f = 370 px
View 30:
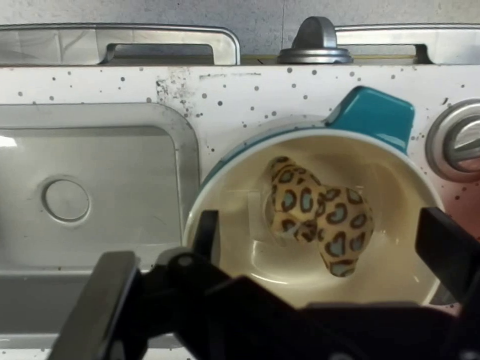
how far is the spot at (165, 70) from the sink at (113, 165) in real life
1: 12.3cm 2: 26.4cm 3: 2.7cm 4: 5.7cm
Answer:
1
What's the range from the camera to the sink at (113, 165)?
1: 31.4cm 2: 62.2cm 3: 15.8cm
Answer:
1
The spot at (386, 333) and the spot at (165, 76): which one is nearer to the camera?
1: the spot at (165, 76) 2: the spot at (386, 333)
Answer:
2
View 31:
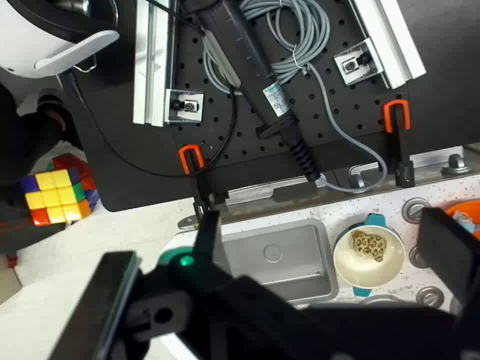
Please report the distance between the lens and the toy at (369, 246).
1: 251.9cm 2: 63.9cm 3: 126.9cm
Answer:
2
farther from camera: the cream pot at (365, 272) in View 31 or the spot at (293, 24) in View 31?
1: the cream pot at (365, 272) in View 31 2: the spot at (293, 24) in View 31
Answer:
1
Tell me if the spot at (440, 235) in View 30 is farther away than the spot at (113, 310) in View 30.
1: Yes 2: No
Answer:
1
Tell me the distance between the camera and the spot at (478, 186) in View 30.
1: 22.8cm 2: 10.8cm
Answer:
1
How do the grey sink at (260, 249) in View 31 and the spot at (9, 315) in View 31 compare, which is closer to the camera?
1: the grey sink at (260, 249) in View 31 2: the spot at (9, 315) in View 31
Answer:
1
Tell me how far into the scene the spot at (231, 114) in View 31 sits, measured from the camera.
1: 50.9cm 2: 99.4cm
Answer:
1
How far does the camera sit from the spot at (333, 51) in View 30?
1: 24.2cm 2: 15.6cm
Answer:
1
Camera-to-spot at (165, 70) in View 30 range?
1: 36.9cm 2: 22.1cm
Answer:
2
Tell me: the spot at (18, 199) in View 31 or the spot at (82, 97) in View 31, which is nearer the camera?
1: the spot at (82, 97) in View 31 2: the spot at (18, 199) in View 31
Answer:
1
